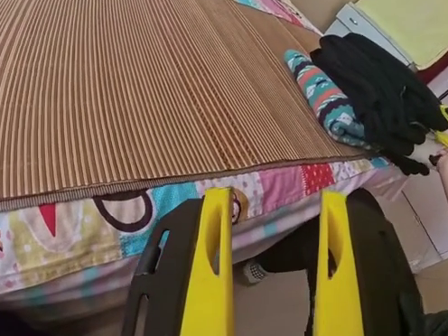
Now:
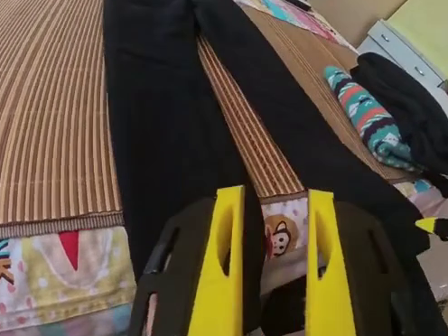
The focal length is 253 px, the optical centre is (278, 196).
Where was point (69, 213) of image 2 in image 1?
[47, 188]
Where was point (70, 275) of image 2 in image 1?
[49, 240]
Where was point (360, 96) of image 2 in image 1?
[318, 78]
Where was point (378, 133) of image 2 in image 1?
[332, 113]
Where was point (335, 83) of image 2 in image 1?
[294, 66]
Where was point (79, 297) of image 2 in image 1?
[57, 260]
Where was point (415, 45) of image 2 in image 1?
[383, 28]
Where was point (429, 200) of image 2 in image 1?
[388, 176]
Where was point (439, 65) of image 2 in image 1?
[406, 48]
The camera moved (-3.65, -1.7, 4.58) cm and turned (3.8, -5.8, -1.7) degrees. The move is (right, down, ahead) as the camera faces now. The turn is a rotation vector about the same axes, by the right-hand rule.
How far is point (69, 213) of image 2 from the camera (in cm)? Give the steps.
In image 1: (47, 188)
Lens distortion: too large to triangulate
Depth ≈ 19.6 cm
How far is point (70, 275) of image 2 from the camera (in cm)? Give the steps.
In image 1: (49, 240)
Lens distortion: too large to triangulate
Depth ≈ 18.4 cm
